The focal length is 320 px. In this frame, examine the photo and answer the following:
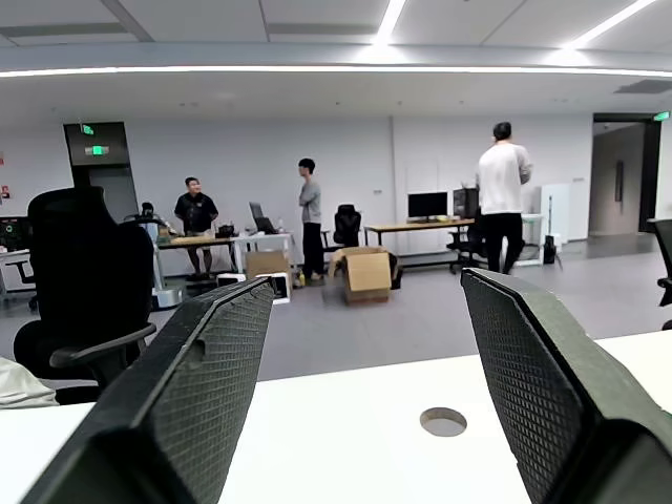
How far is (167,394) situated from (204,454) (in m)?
0.017

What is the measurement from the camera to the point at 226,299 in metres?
0.073

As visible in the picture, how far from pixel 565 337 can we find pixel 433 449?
30.6 centimetres

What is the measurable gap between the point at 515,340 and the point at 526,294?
0.010 metres

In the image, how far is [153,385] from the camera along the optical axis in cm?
5.3

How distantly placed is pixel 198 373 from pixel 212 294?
21mm

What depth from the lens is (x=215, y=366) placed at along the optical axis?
0.067 meters

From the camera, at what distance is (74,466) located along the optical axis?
43mm

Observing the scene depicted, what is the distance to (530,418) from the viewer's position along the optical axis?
64 millimetres

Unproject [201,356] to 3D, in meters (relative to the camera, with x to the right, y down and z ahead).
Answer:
(-0.029, 0.017, 0.063)

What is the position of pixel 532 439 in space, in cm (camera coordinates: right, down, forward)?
(3.7, 3.4, 6.4)

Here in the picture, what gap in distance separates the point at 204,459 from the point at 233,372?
1.8 centimetres

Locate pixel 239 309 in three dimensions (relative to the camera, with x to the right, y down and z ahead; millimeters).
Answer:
(-27, 10, 79)

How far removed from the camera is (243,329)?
0.081m

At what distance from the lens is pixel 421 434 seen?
13.20 inches

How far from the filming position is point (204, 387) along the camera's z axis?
6.3cm

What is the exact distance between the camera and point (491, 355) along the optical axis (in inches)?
3.17

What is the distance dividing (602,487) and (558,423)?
0.035ft
